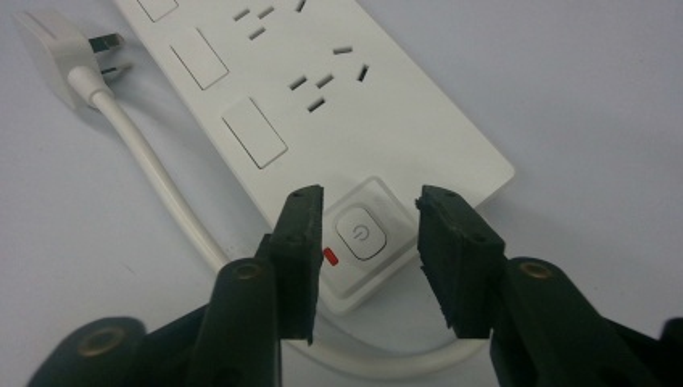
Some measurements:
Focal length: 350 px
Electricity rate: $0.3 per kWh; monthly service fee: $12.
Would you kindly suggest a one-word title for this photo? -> Electricity
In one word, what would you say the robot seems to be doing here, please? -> Reaching
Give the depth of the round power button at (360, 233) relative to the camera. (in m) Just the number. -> 0.124
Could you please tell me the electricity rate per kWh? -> $0.3 per kWh
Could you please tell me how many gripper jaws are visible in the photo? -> There are two gripper jaws visible.
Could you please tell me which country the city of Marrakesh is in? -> Marrakesh is in Morocco.
